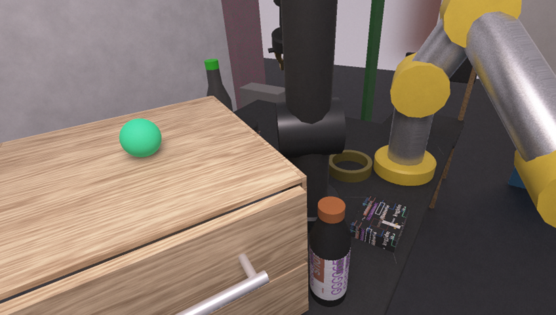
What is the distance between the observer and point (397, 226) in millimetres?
452

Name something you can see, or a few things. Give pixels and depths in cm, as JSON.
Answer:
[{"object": "box", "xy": [379, 222], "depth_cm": 46.2}, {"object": "ball", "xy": [140, 138], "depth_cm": 30.4}, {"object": "bottle", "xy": [329, 253], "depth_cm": 32.4}]

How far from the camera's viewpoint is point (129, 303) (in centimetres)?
22.6

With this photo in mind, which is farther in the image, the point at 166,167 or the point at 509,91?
the point at 509,91

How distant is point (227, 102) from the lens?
65.9 cm

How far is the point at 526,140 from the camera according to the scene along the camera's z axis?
1.177ft

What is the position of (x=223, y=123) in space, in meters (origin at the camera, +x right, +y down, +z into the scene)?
(-0.074, -0.046, 0.396)

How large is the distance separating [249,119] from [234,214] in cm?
44.1

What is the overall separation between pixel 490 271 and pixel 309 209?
4.792 feet

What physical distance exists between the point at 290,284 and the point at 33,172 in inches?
12.12

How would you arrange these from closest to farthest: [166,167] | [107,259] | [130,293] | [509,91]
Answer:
[130,293]
[166,167]
[107,259]
[509,91]

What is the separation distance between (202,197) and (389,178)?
0.44 m

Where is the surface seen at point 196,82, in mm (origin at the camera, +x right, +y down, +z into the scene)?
(-278, -256, 982)

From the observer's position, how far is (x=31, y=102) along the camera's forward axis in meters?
0.64

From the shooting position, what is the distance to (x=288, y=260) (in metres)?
0.30

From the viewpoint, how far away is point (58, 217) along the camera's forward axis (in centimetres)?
24.9

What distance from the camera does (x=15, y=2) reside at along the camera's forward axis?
1.887ft
